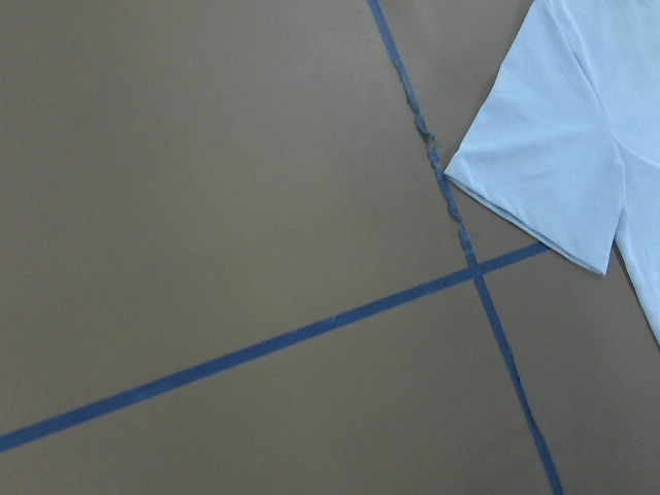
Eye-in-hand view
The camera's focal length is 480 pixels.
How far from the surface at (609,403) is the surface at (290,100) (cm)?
39.2 centimeters
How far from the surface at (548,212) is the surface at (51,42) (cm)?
45.3 centimeters
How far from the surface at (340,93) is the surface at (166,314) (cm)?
24.1 centimeters
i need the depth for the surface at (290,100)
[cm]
41.7 centimeters
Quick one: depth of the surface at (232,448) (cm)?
34.5 centimeters
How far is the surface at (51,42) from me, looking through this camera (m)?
0.376 meters
